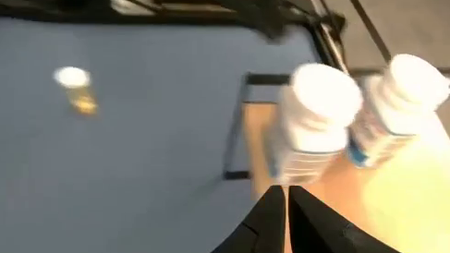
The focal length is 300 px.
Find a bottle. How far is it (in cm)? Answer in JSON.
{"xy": [406, 92], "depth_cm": 18.7}
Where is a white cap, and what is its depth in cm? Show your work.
Pixel: (325, 89)
Edge pixels: (292, 76), (358, 109)
Size in pixels = sqrt((358 - 292)^2 + (109 - 76)^2) = 74 px
True size ≈ 4.1 cm
Depth = focal length * true size / size in pixels = 300 * 4.1 / 74 = 16.6 cm
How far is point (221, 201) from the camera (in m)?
0.367
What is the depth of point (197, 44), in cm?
49.2
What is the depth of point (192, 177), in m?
0.376
